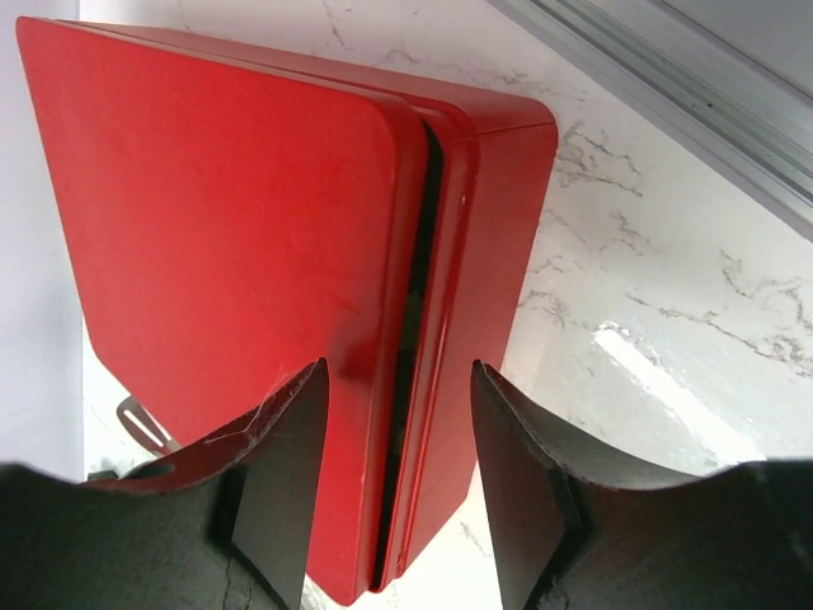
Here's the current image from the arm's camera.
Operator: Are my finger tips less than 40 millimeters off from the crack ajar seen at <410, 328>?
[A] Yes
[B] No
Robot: [A]
